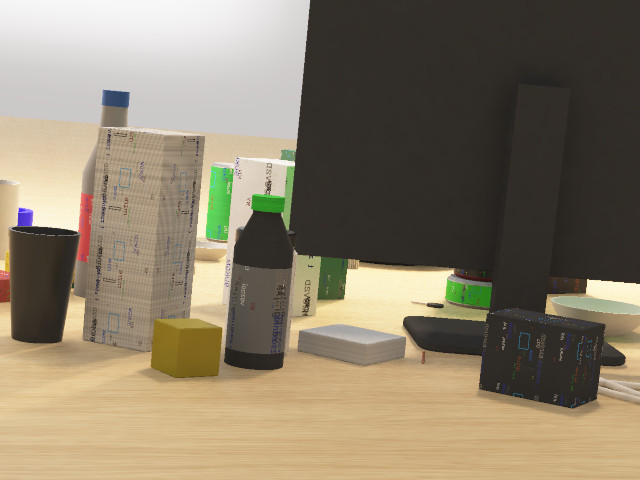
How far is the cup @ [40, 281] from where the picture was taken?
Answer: 1.31m
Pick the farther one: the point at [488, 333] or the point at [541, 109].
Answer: the point at [541, 109]
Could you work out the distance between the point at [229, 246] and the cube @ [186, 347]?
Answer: 0.42m
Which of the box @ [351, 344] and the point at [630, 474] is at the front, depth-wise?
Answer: the point at [630, 474]
